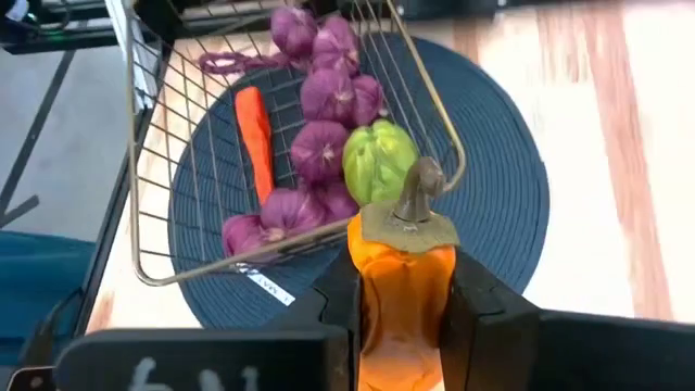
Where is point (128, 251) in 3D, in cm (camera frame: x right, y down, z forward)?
(-24.3, 6.0, 37.9)

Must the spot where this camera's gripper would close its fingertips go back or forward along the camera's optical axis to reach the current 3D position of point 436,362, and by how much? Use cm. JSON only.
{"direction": "back", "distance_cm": 2.2}

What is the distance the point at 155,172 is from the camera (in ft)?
1.339

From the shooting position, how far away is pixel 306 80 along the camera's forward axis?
0.324 m

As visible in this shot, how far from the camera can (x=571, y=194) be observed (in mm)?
307

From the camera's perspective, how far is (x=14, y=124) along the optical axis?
1.732 m

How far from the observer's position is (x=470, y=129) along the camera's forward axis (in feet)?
1.138

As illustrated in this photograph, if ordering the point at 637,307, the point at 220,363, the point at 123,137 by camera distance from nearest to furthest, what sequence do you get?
the point at 220,363
the point at 637,307
the point at 123,137

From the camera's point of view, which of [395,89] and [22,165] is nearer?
[395,89]

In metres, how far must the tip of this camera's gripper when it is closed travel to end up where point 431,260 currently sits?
0.030

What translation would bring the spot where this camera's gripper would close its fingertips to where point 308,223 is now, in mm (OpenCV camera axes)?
(-44, 2, 167)

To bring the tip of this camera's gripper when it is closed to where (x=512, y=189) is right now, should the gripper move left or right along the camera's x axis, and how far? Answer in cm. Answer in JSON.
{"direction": "right", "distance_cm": 13.5}

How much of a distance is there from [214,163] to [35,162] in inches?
71.05

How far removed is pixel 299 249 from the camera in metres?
0.328

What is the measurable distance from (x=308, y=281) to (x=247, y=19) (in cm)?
34.2

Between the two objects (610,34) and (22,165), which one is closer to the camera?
(610,34)

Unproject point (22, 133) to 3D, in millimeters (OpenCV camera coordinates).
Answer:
(-1613, -311, 1699)

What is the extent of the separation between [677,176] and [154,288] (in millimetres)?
494

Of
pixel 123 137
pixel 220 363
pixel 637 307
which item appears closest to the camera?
pixel 220 363

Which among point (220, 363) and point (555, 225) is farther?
point (555, 225)

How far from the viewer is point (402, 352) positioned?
0.085 meters

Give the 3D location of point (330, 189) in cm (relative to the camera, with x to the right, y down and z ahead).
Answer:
(-1.7, -0.6, 28.7)

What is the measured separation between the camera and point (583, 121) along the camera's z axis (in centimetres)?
32.8

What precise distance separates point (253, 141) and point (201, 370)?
13.27 inches

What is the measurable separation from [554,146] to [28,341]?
52.2cm

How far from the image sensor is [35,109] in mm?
1741

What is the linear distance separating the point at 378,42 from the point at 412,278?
14.89 inches
